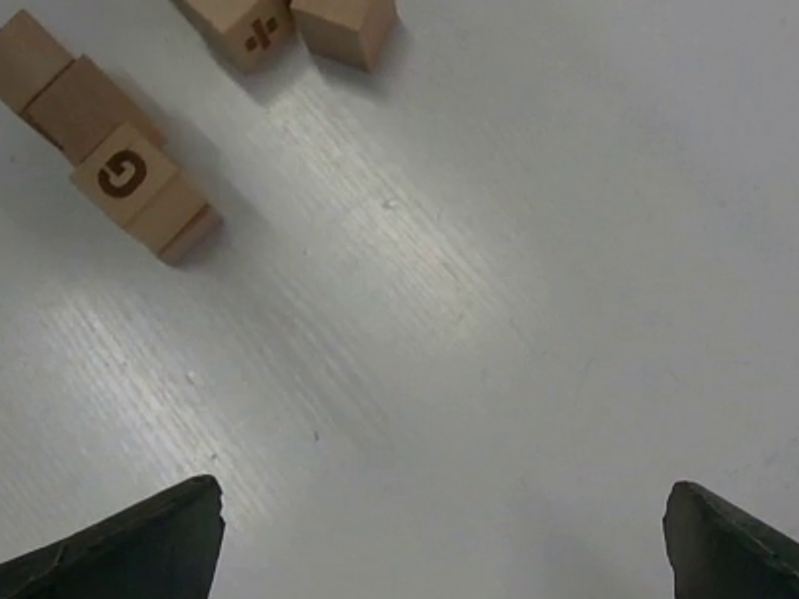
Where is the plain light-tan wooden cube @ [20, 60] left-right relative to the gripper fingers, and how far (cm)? Left 16.0cm.
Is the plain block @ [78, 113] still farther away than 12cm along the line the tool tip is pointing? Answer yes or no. Yes.
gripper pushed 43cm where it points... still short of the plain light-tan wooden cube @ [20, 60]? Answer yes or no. No.
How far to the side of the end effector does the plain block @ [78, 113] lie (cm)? Left 13.8cm.
